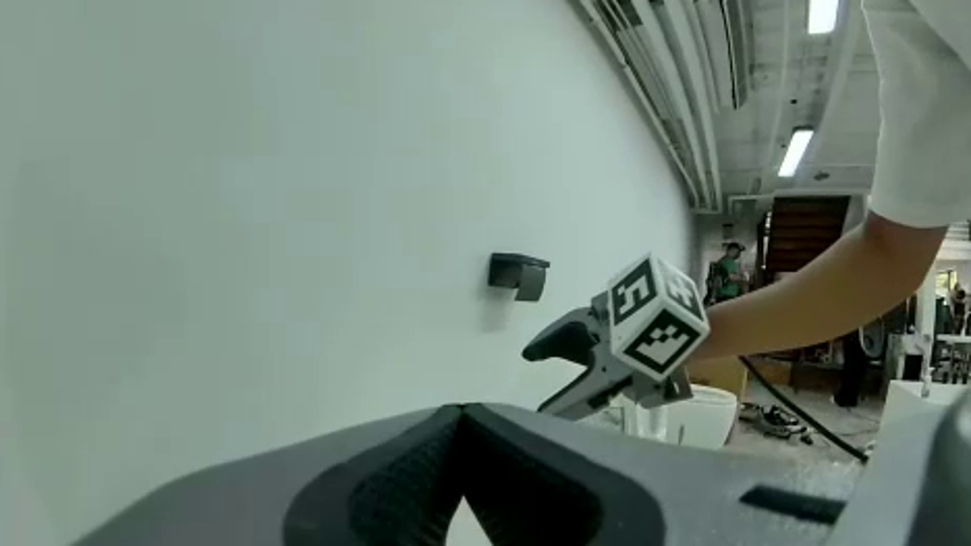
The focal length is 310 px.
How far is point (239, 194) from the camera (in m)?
0.48
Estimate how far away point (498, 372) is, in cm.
98.5
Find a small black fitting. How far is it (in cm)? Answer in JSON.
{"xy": [515, 275], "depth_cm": 88.6}
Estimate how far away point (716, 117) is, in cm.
259.3
